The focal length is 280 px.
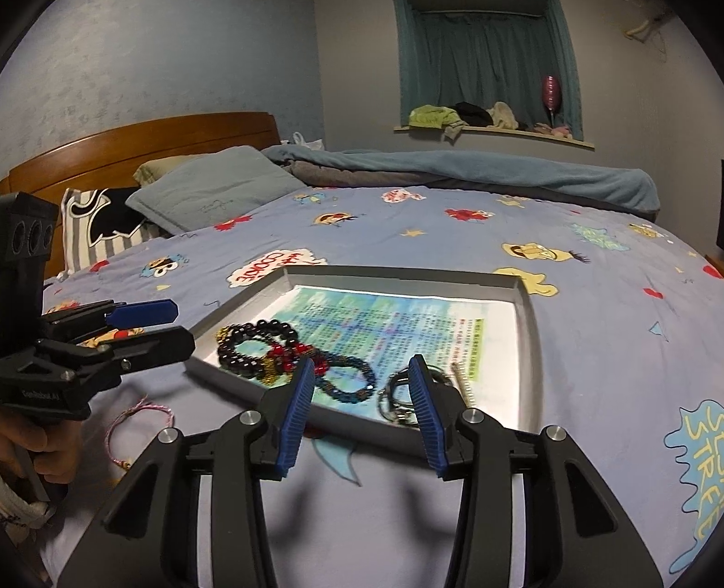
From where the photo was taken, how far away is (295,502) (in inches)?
4.81

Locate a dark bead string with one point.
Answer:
(251, 347)

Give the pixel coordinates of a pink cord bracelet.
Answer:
(131, 421)

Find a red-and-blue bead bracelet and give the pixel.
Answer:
(348, 375)

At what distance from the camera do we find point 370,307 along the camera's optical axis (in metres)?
0.305

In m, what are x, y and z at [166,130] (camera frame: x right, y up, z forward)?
(-0.963, 0.813, 0.974)

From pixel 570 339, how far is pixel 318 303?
27.4cm

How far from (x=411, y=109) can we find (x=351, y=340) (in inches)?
91.01

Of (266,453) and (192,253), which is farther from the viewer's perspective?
(192,253)

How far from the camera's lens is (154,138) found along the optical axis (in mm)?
923

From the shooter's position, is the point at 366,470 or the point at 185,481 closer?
the point at 185,481

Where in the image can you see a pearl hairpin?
(463, 384)

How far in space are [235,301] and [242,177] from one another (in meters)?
0.926

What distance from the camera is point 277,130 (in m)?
1.742

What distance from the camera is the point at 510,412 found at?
0.513ft

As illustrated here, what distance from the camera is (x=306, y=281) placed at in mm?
364

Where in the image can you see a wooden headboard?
[131,140]

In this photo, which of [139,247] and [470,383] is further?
[139,247]

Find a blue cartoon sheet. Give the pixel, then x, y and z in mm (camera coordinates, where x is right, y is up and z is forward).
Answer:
(592, 278), at (332, 23, 306)

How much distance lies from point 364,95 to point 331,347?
242.9 centimetres

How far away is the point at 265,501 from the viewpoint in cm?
12.2

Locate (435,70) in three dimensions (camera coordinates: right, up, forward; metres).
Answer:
(0.703, 2.113, 1.996)

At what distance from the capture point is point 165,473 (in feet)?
0.152
